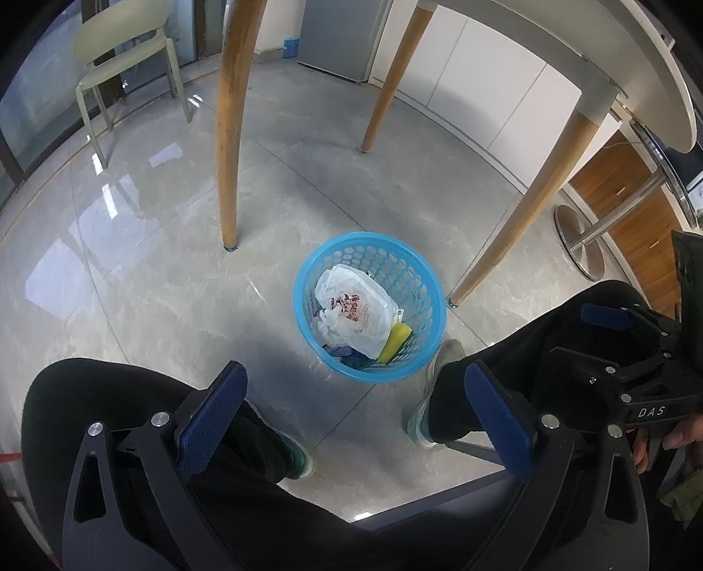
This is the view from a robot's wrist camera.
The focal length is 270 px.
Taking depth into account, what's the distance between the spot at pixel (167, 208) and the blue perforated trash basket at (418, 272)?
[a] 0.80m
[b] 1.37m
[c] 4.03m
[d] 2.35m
[a] 0.80m
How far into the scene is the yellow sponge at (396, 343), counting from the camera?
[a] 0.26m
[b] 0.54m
[b] 0.54m
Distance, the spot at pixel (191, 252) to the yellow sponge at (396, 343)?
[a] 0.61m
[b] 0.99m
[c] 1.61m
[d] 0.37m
[a] 0.61m
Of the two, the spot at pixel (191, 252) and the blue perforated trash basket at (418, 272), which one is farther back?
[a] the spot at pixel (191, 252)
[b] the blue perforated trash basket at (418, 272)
[a] the spot at pixel (191, 252)
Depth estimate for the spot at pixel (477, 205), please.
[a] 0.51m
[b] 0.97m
[b] 0.97m
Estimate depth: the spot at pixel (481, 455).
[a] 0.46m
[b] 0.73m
[a] 0.46m
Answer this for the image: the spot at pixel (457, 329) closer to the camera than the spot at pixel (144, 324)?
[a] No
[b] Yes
[a] No
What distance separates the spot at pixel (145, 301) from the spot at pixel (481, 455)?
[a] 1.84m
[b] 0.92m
[b] 0.92m
